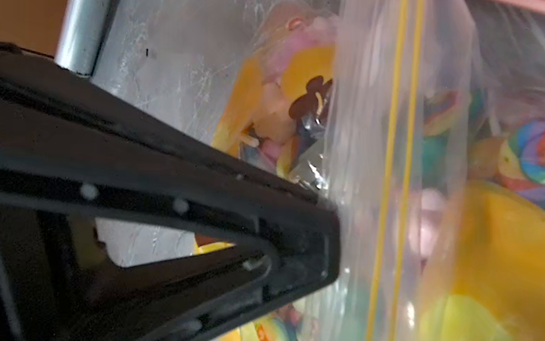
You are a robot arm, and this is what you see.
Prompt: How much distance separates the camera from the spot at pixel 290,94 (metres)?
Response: about 0.170 m

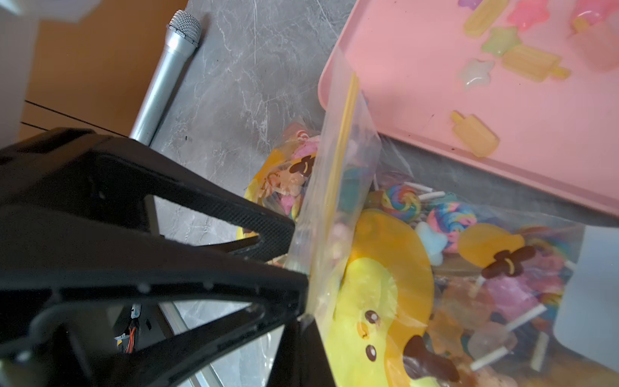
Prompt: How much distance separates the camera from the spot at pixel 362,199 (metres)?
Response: about 0.182 m

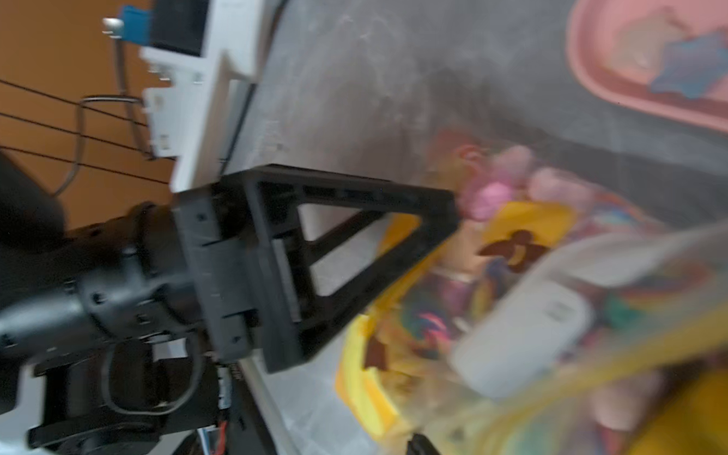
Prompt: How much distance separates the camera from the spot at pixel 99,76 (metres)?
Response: about 0.415 m

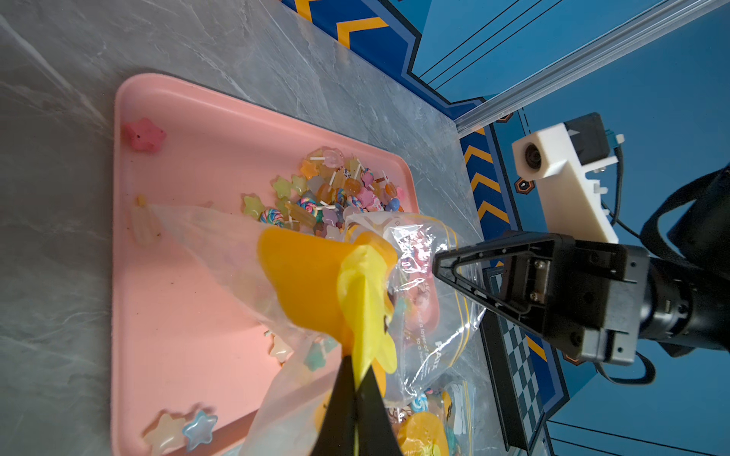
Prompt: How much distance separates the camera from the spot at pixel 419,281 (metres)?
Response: about 0.179 m

